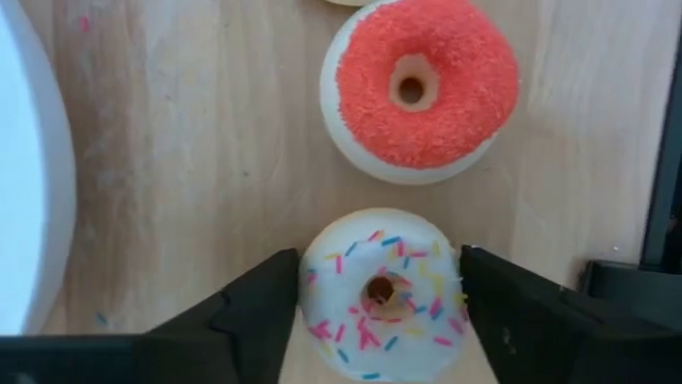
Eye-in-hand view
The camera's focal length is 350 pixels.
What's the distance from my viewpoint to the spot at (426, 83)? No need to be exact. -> 8 cm.
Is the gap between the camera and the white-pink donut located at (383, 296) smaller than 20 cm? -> Yep.
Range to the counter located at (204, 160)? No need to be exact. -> 9 cm.
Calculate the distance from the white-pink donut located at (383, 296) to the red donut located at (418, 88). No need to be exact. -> 5 cm.
